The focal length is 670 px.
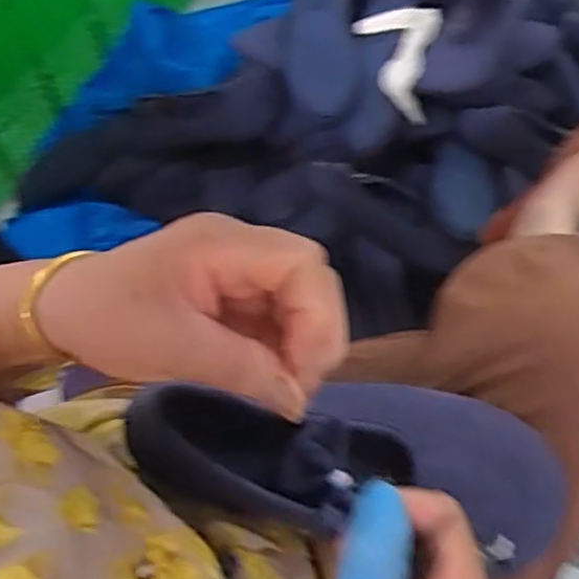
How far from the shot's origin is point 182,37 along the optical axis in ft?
4.210

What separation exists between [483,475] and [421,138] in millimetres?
676

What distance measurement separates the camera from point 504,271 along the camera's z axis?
1.666 ft

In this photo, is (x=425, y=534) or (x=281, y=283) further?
(x=281, y=283)

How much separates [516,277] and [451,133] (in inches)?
20.00

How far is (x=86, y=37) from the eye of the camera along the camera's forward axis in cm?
120.6

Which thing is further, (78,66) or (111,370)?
(78,66)

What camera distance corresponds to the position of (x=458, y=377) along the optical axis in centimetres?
43.0

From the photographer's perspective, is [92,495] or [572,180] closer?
[92,495]

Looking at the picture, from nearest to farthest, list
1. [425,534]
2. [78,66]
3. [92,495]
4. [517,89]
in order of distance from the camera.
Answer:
[425,534]
[92,495]
[517,89]
[78,66]

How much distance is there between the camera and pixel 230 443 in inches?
15.55

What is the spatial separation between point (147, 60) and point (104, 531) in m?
1.123

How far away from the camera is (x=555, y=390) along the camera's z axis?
395 mm

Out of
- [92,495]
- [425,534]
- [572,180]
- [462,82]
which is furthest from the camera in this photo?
[462,82]

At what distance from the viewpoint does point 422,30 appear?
0.918 m

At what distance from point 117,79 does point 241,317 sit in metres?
1.058

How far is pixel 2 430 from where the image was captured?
0.927ft

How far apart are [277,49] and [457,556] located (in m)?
0.865

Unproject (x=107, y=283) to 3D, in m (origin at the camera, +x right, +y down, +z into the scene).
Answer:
(-0.073, -0.003, 0.273)

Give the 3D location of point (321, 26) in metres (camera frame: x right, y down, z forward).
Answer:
(0.047, -0.377, 0.954)

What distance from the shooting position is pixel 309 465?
382 mm

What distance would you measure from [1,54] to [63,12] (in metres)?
0.141

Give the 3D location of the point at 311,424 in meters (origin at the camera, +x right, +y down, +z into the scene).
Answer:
(0.013, 0.078, 0.386)
